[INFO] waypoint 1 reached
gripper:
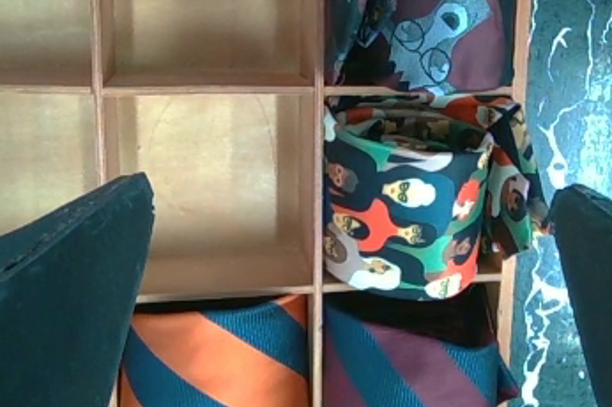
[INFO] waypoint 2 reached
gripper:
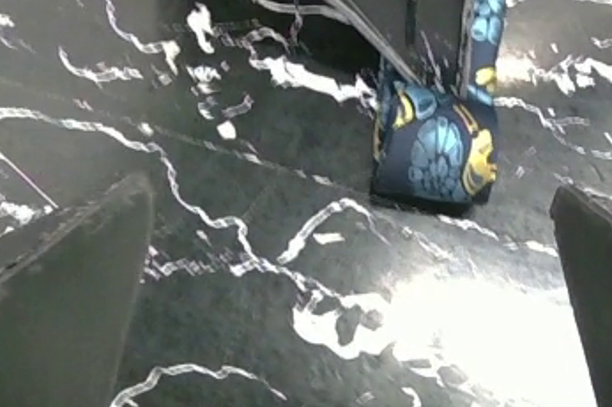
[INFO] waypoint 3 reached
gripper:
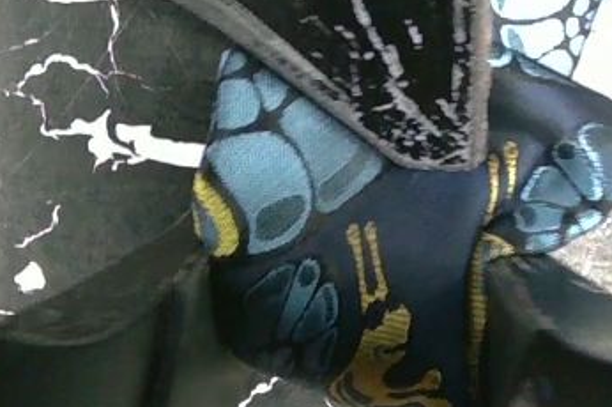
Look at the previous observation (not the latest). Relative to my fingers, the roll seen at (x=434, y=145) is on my right.
